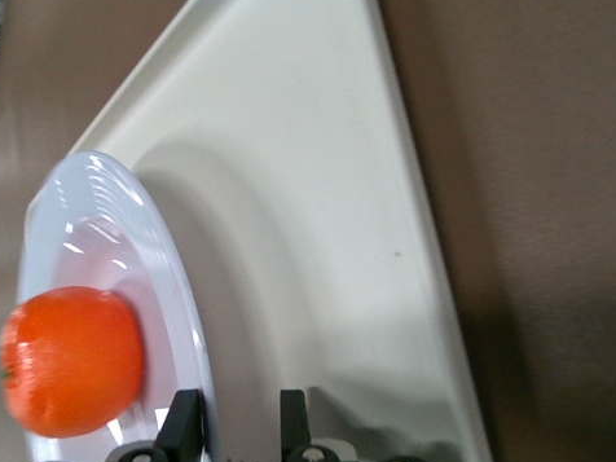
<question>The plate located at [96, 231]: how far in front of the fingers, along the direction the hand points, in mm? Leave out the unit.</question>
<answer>96</answer>
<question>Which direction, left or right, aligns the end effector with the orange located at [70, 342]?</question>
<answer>left</answer>
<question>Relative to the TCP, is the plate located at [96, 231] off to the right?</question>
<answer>no</answer>
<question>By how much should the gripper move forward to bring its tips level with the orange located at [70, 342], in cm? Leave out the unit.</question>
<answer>6.1</answer>
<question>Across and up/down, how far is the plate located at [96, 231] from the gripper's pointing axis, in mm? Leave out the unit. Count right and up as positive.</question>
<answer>-78, 51</answer>
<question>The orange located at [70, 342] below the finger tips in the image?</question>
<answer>no</answer>
